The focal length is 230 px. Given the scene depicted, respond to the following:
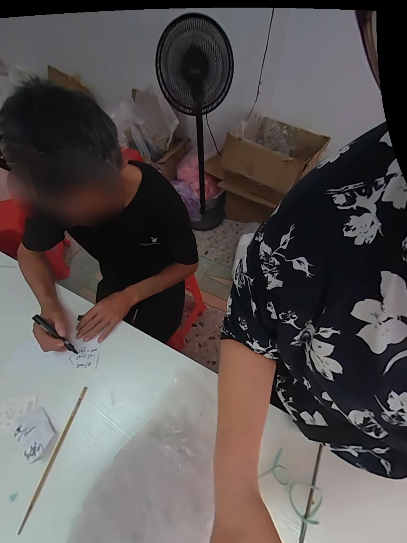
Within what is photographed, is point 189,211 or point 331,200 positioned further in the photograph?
point 189,211

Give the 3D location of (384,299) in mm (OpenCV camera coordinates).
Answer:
(144, 22, 184)

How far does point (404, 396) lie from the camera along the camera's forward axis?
20.8 cm

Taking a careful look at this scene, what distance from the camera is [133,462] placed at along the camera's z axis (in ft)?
1.319

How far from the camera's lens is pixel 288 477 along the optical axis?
42.3 cm

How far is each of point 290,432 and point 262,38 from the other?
1.802 m

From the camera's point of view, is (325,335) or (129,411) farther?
(129,411)

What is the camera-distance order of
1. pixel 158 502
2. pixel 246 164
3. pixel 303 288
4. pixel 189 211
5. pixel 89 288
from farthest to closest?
pixel 189 211
pixel 89 288
pixel 246 164
pixel 158 502
pixel 303 288

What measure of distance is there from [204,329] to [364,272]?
123.7 centimetres

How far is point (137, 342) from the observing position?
579mm

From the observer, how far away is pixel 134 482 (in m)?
0.378

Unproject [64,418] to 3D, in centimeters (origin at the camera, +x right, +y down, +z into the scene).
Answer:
(-28.9, 30.7, 48.1)

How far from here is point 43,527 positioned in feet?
1.317

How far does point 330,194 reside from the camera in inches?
7.74

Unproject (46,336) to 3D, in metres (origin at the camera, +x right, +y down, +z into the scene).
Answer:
(-0.354, 0.147, 0.519)

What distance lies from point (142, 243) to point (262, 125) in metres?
1.388

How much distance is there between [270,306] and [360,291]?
0.097 metres

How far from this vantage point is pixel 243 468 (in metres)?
0.262

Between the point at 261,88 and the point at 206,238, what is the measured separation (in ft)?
3.341

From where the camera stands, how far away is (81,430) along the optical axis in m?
0.469

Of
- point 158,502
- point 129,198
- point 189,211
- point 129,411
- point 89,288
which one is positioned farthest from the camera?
point 189,211

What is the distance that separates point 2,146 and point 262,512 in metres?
0.528

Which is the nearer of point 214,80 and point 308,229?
point 308,229
